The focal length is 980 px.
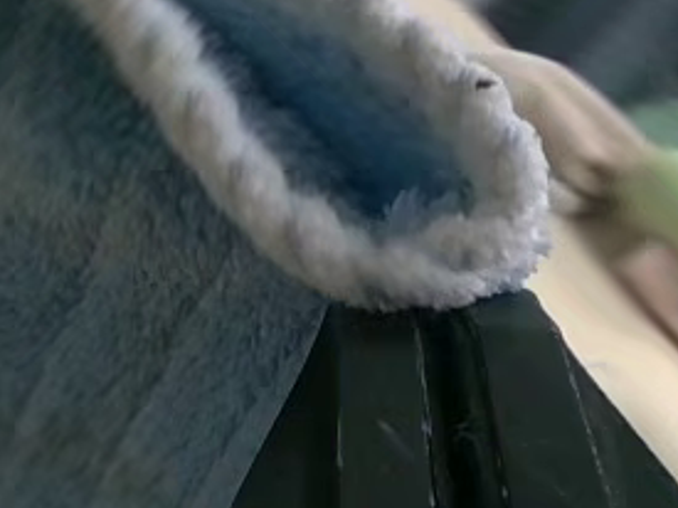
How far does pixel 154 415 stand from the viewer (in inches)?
3.74

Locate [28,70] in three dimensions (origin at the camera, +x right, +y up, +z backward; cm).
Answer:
(-2.8, 1.7, -8.6)

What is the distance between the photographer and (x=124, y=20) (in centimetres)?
7.7

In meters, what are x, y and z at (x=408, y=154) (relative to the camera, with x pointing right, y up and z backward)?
(0.006, 0.008, -0.081)

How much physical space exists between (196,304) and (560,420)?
3.6 centimetres

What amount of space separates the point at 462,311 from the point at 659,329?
1.766 ft

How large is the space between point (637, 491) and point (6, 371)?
0.215 ft

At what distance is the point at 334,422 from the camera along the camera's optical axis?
2.66 inches

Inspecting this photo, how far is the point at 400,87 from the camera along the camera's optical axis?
7.9 cm

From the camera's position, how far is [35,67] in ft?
0.282

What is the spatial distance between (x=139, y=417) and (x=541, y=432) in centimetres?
4.4

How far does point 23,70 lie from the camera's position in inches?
3.40

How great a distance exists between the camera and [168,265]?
0.294 feet

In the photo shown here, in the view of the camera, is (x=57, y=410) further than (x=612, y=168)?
No

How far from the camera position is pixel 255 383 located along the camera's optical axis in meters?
0.088

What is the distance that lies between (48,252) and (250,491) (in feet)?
0.131

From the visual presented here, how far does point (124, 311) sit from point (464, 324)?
0.035 m

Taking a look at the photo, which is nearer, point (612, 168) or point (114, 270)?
point (114, 270)

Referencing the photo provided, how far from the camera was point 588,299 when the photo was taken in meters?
0.528

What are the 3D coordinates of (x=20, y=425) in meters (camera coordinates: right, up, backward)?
(-0.034, -0.018, -0.103)
